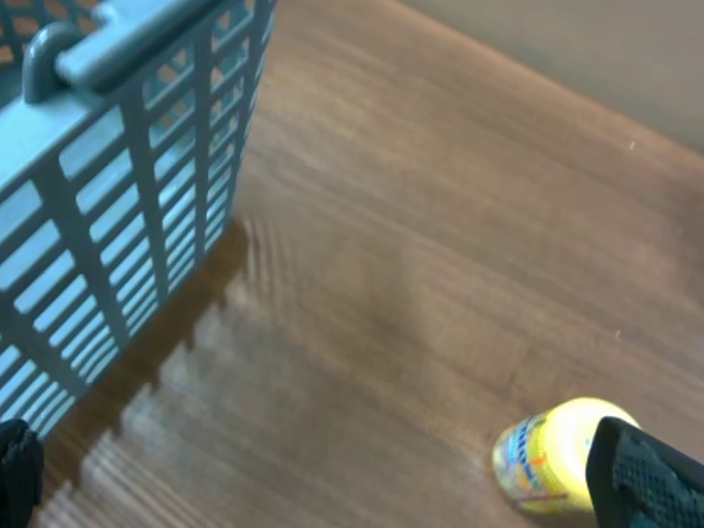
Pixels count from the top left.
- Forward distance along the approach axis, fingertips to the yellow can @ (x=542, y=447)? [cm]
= 15.7
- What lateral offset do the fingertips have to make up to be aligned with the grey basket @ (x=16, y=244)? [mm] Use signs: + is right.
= -91
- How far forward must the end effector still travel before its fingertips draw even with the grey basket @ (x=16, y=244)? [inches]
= 3.2
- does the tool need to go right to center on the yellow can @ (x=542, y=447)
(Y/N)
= Y
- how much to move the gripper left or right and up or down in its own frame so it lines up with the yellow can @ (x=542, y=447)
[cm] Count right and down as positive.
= [12.8, 15.9]
